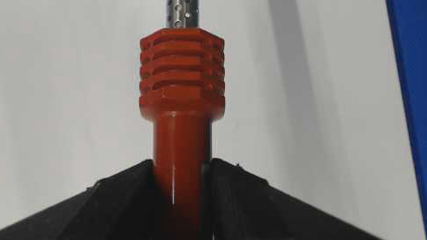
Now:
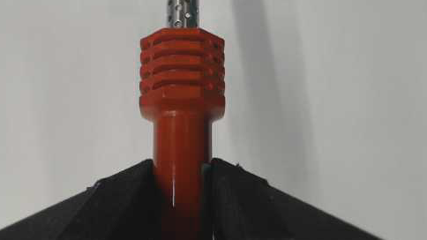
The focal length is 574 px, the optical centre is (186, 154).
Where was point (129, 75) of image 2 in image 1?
[82, 40]
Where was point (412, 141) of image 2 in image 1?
[341, 88]
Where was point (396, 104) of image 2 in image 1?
[324, 56]
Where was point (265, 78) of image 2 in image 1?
hidden
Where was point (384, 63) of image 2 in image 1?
[310, 19]
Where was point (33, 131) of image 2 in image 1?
out of view
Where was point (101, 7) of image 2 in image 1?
out of view
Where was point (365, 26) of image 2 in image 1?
out of view
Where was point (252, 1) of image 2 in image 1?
out of view
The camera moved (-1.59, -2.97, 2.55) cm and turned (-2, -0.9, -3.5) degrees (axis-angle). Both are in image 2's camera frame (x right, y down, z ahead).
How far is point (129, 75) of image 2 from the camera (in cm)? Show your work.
In image 1: (82, 40)
Lens distortion: small
Corrected for the turn = (82, 40) rotated by (2, 0.9, 3.5) degrees = (98, 13)
Disparity in y = 13 − 75 = -62 px
Pixels from centre = 13 − 154 = -141 px
Depth = (focal length × move down − pixels from centre × move ahead) ÷ disparity = (574 × (-2.97) − (-141) × 2.55) ÷ (-62) = (-1704.78 − (-359.55)) ÷ (-62) = -1345.23 ÷ (-62) = 21.7 cm
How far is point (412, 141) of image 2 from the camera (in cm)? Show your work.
In image 1: (341, 88)
Lens distortion: small
Corrected for the turn = (341, 88) rotated by (2, 0.9, 3.5) degrees = (356, 77)
Disparity in y = 77 − 141 = -64 px
Pixels from centre = 77 − 154 = -77 px
Depth = (focal length × move down − pixels from centre × move ahead) ÷ disparity = (574 × (-2.97) − (-77) × 2.55) ÷ (-64) = (-1704.78 − (-196.35)) ÷ (-64) = -1508.43 ÷ (-64) = 23.6 cm
